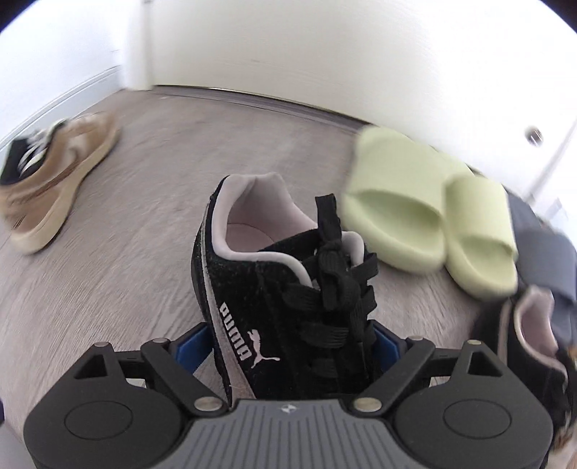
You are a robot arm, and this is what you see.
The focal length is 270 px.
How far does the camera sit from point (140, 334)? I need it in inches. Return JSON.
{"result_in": 6.7}
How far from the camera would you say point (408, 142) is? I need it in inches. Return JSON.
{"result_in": 10.4}
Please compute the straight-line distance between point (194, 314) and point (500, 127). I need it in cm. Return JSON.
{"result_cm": 49.9}
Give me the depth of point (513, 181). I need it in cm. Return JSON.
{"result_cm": 35.9}
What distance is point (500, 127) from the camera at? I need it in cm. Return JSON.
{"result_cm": 30.3}
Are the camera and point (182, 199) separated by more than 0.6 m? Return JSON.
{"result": false}
